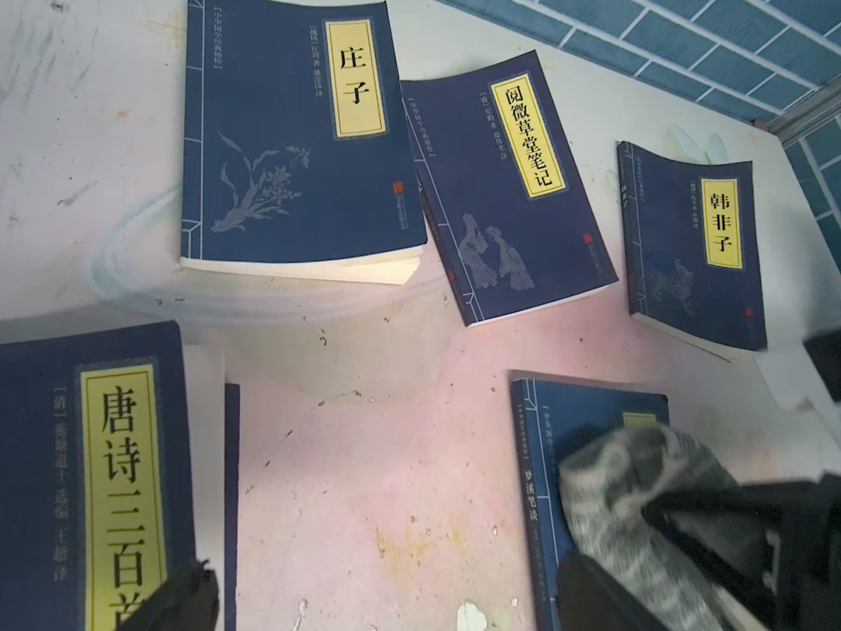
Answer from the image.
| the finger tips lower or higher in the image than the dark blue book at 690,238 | lower |
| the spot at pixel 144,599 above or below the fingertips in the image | below |
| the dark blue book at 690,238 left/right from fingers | right: 11.2 inches |
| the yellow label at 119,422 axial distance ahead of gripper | 2.1 inches |
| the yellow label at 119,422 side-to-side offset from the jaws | left: 3.7 inches |
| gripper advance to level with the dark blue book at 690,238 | 12.3 inches |
